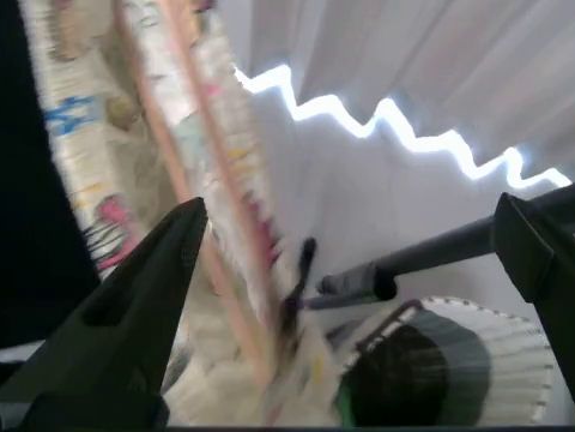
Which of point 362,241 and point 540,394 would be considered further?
point 362,241

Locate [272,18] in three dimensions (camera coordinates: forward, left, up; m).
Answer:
(0.983, 0.036, 0.501)

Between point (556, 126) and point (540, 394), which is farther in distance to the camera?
point (556, 126)

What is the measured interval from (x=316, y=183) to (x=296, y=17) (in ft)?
1.55

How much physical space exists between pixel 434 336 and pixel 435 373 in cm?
11.6

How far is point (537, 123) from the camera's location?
1.05 meters

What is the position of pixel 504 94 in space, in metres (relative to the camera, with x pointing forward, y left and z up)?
(1.003, -0.595, 0.333)

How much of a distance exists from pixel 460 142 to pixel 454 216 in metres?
0.26

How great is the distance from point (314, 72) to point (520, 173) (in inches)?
30.92

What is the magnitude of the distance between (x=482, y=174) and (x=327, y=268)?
624 millimetres

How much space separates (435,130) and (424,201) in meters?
0.24

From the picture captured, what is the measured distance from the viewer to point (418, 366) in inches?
37.85

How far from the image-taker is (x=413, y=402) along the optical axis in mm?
952

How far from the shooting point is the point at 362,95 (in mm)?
1225

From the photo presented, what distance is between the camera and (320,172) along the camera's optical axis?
48.49 inches

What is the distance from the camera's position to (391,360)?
981mm

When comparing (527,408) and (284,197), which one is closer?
(527,408)

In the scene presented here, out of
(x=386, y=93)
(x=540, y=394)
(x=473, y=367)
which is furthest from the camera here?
(x=386, y=93)

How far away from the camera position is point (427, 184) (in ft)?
4.08

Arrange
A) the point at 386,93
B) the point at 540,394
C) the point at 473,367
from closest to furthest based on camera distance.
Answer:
1. the point at 540,394
2. the point at 473,367
3. the point at 386,93

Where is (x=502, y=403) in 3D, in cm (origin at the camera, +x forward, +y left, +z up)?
(73.4, -43.2, -37.7)

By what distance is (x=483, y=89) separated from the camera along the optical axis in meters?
1.01

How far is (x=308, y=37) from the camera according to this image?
1038mm
